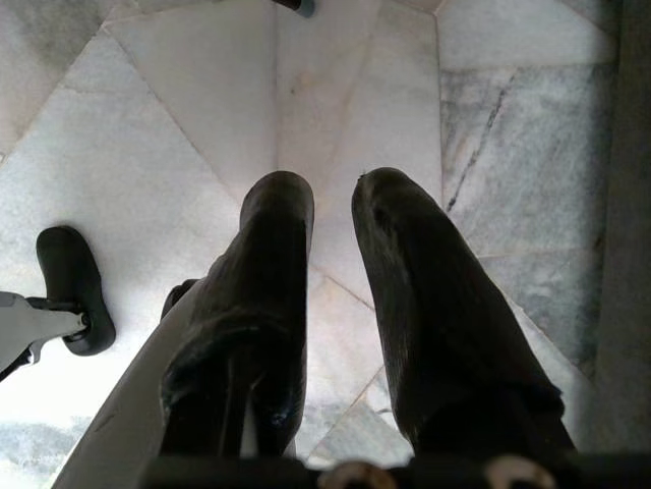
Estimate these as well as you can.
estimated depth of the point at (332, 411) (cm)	68.7
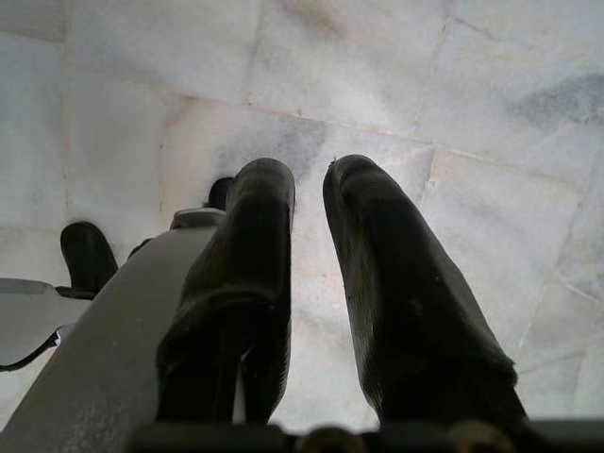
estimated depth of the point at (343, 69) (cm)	62.1
